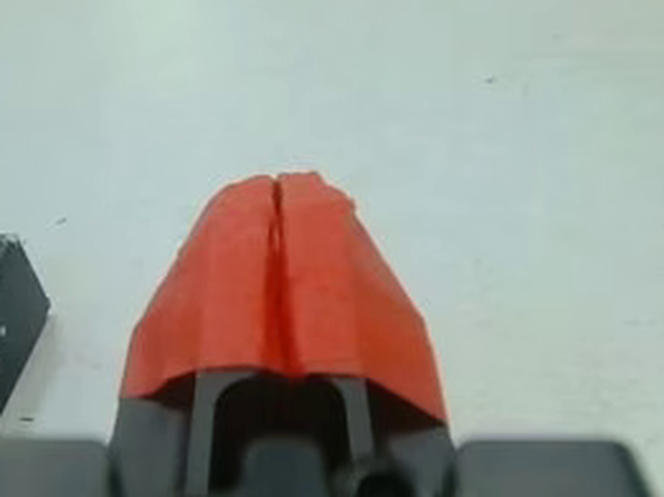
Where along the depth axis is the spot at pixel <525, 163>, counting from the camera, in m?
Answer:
0.225 m
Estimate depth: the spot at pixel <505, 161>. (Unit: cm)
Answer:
22.7 cm
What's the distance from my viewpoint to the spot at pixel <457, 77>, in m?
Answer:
0.270 m
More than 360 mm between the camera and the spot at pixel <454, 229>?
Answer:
No
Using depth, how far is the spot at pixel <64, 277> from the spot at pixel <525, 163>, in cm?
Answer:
13.5 cm
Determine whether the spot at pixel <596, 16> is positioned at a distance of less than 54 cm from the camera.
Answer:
Yes
